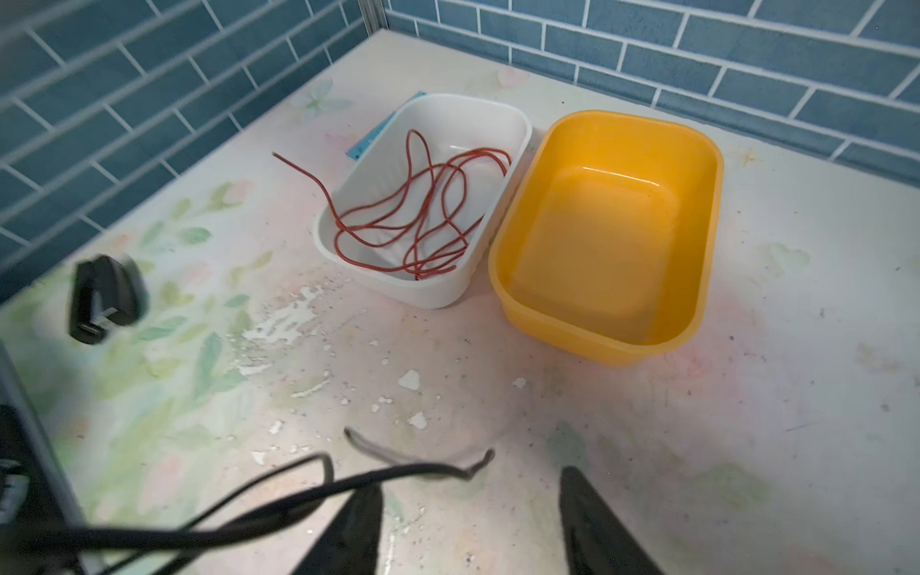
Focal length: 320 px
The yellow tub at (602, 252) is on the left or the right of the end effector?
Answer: Right.
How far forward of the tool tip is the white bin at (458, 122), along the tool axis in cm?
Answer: Approx. 40.0 cm.
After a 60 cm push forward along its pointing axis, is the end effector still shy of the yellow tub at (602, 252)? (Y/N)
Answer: N.
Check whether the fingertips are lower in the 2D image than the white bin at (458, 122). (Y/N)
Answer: Y.
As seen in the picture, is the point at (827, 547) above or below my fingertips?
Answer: Below.
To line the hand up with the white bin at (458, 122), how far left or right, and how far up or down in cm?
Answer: Left 0.7 cm, then up 9.2 cm.
